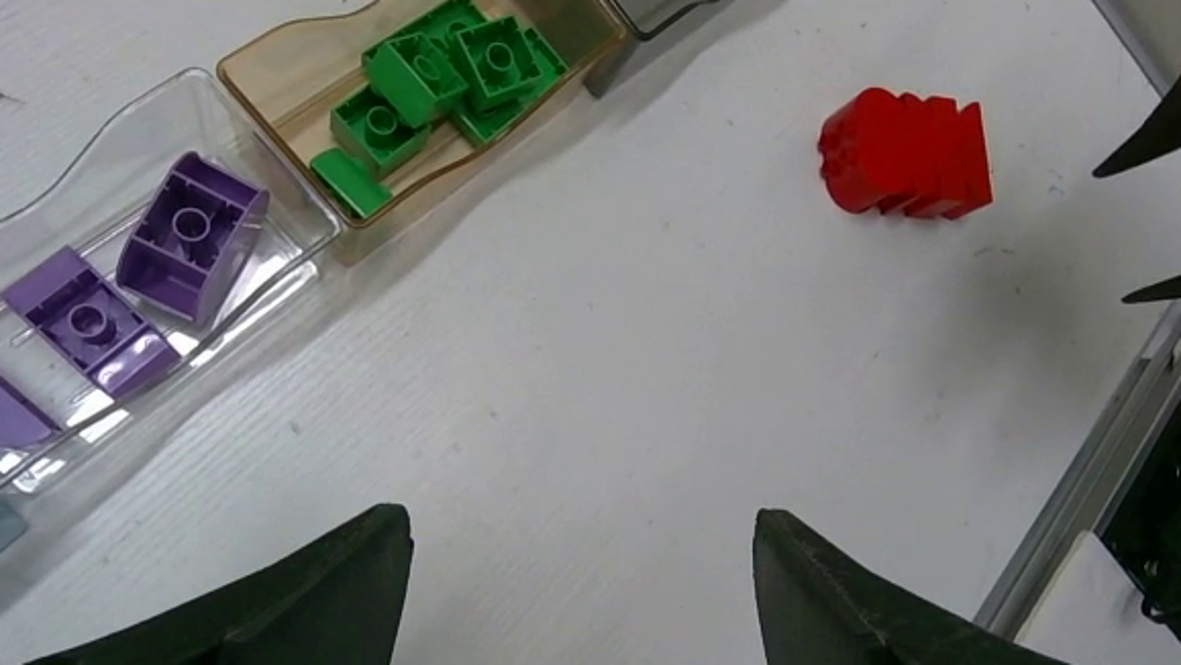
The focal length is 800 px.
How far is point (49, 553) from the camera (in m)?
0.319
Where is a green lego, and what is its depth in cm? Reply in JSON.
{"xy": [370, 131], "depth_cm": 35.9}
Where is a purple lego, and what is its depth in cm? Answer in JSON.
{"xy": [194, 239], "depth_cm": 31.0}
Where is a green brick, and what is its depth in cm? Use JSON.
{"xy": [411, 72], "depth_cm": 34.1}
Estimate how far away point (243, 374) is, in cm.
35.1
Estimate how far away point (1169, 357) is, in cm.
57.4
